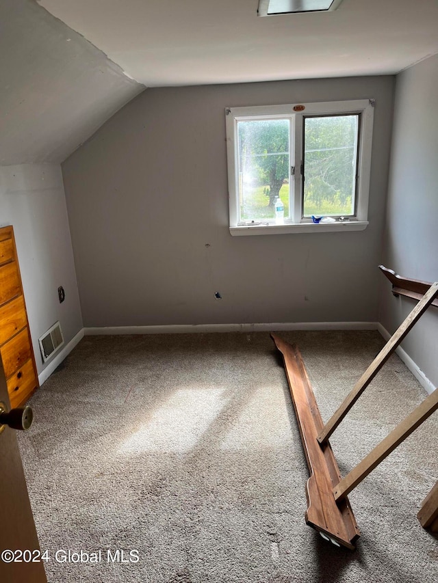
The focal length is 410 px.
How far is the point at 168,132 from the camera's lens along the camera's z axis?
10.6 ft

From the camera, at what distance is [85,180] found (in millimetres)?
3344

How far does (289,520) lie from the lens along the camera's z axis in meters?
1.71

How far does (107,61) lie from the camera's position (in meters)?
2.18

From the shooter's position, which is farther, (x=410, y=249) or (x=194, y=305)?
(x=194, y=305)

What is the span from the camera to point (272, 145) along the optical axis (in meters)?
3.26

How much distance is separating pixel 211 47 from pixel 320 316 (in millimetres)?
2284

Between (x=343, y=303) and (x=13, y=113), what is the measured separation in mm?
2740

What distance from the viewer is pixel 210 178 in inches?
130

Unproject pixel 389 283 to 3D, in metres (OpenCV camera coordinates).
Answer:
(1.33, -0.06, 3.23)

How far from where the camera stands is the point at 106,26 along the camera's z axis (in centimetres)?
167

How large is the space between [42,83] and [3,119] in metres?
0.28

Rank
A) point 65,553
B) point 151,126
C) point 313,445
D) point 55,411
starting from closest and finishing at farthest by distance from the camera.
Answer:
point 65,553 < point 313,445 < point 55,411 < point 151,126

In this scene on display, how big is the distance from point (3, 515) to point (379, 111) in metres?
3.31

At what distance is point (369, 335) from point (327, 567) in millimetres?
2214

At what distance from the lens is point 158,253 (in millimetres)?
3488

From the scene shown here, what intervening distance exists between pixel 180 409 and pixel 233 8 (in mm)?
2058

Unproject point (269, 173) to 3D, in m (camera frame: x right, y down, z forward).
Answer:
(0.40, -0.94, 3.31)

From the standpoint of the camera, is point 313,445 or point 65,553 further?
point 313,445

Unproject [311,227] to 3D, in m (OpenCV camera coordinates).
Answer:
(0.74, -0.51, 3.31)

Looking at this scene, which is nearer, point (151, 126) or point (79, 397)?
point (79, 397)

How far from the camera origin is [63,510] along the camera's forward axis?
1814 mm

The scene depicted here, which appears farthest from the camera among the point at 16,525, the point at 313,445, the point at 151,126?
the point at 151,126
